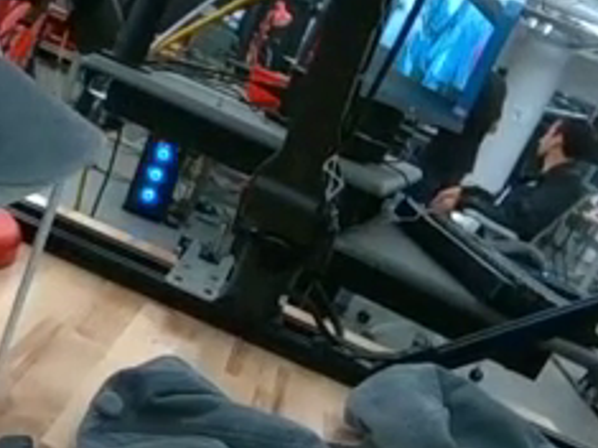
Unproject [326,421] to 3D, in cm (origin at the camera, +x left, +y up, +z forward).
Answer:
(-2.3, -17.4, 73.1)

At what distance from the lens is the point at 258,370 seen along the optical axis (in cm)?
77.8

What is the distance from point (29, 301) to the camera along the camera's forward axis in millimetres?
684

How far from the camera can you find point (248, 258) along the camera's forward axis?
86.3cm

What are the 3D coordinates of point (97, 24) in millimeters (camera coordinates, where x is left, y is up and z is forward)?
(104, 102, 423)

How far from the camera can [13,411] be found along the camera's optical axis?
0.492m

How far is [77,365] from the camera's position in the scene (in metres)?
0.600

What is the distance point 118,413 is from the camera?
474mm

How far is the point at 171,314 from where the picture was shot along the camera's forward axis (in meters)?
0.821

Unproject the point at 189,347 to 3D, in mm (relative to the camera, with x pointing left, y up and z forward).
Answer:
(101, -113, 748)

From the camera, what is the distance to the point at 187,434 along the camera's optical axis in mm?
472

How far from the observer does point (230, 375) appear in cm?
72.9

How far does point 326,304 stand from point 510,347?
20.1 cm
